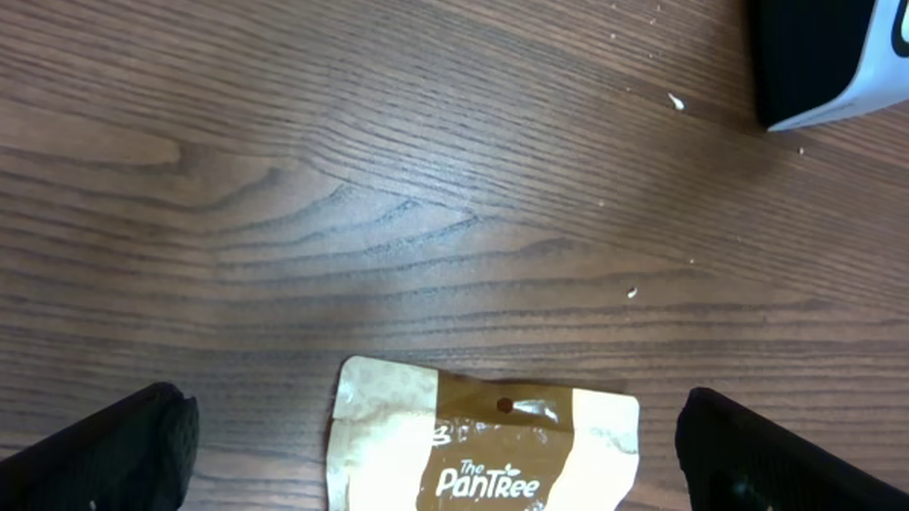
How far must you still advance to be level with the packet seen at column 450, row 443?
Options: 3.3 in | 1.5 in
3.3 in
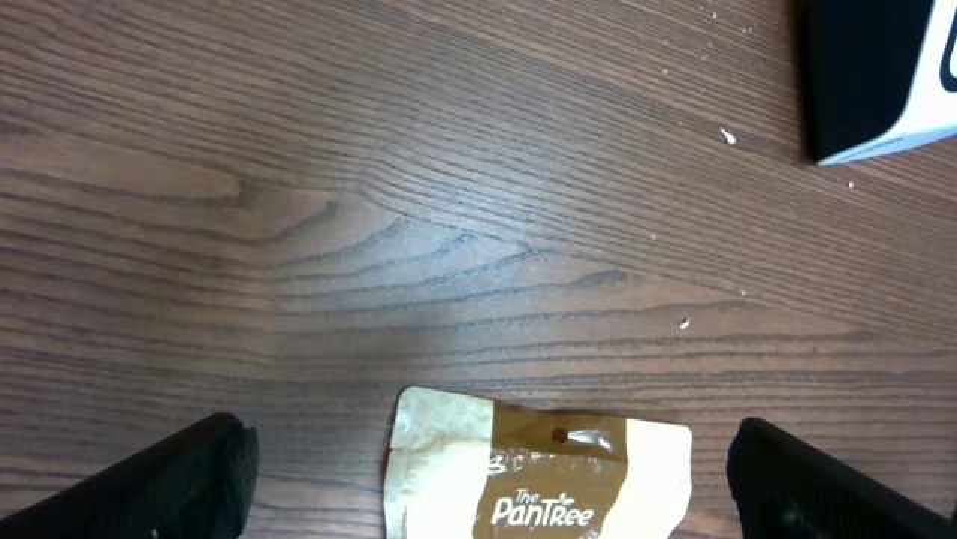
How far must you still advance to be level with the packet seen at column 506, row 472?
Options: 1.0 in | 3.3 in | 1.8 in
3.3 in
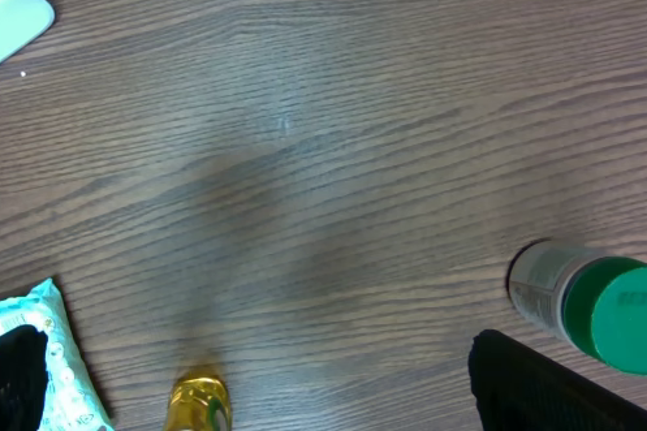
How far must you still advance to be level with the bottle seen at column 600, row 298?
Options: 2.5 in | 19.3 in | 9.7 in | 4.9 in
4.9 in
